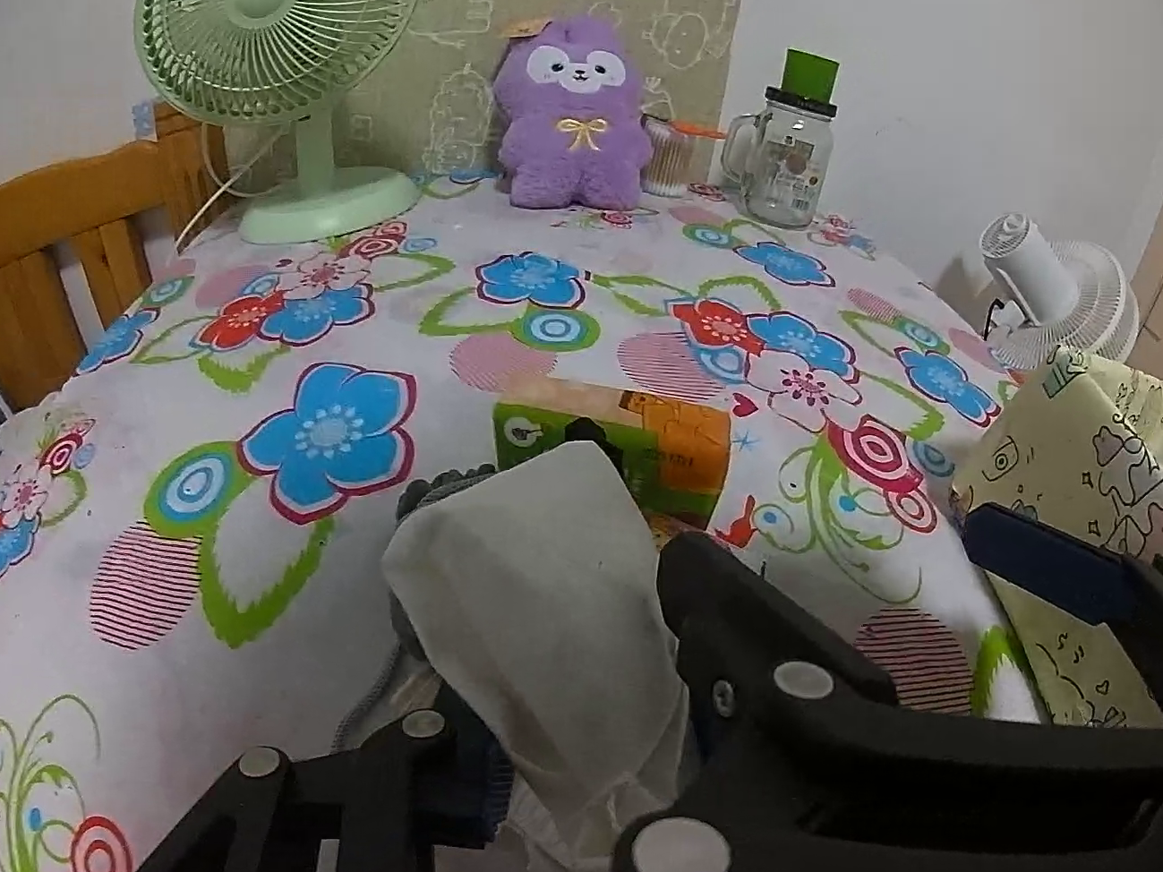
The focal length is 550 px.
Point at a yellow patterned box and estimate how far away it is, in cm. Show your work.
Position in the image: (667, 446)
Edge pixels: (495, 405), (725, 474)
Span in pixels = sqrt((725 - 495)**2 + (474 - 405)**2) = 240 px
Physical span ~ 7.2 cm
Distance = focal length * physical span / span in pixels = 550 * 7.2 / 240 = 16.5 cm
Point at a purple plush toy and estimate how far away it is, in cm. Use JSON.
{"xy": [568, 90], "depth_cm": 39.9}
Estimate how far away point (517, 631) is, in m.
0.089
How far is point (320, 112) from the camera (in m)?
0.347
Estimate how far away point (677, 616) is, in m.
0.095
